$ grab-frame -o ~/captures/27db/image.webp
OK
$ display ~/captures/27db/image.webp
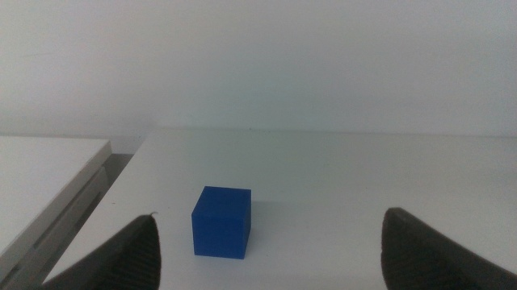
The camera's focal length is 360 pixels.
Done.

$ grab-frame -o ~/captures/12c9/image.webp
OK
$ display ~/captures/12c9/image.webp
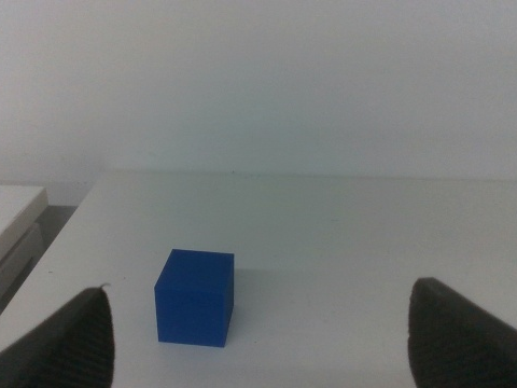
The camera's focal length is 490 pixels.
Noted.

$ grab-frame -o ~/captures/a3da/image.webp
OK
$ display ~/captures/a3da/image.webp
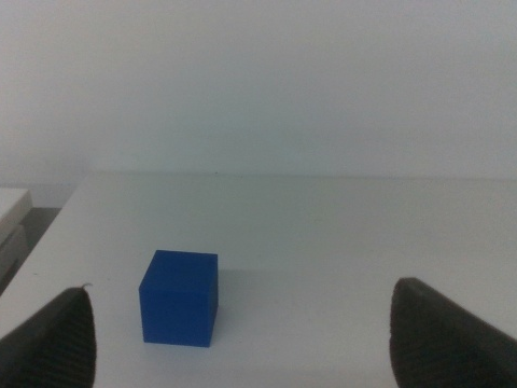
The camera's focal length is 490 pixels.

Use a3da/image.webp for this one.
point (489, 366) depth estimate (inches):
3
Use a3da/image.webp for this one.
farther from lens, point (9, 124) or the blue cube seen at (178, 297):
point (9, 124)
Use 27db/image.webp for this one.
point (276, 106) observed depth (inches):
25
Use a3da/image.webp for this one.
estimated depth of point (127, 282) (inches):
17
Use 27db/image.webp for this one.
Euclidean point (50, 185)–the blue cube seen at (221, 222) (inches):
11
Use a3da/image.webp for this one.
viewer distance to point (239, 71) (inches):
23
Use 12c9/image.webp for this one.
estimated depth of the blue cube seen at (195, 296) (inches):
13
